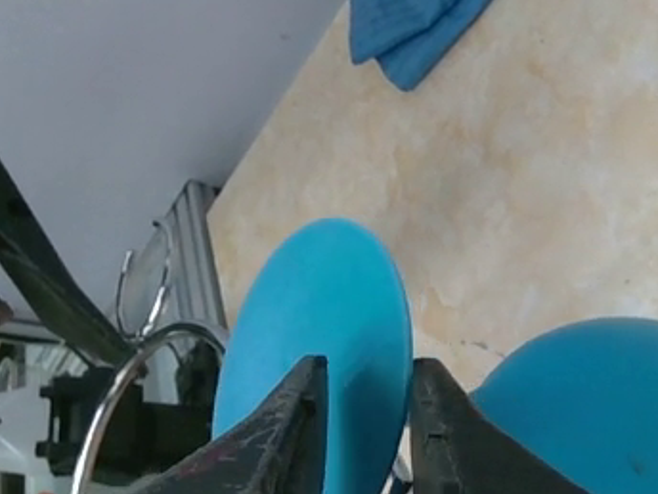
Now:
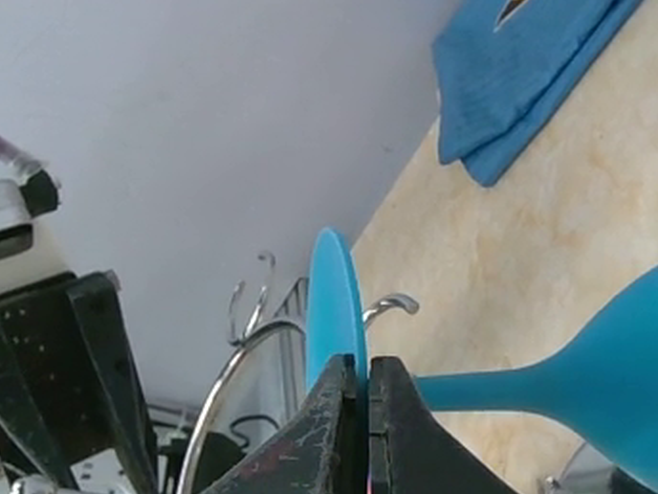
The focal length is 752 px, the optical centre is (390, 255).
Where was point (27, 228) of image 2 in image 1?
moved
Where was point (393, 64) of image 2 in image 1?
out of view
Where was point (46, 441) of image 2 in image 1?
moved
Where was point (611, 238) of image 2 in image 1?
[554, 162]
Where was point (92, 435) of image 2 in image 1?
moved
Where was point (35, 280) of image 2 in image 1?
moved
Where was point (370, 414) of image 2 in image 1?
on the gripper
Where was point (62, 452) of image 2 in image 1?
moved
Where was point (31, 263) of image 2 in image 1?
moved
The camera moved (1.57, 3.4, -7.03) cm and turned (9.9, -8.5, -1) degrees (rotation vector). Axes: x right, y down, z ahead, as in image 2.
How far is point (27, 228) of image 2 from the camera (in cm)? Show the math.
Same point in image 1: it moved, so can't triangulate
Estimated depth ≈ 33.3 cm
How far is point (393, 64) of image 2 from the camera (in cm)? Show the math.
Same point in image 1: out of view, so can't triangulate
Estimated depth ≈ 79.2 cm
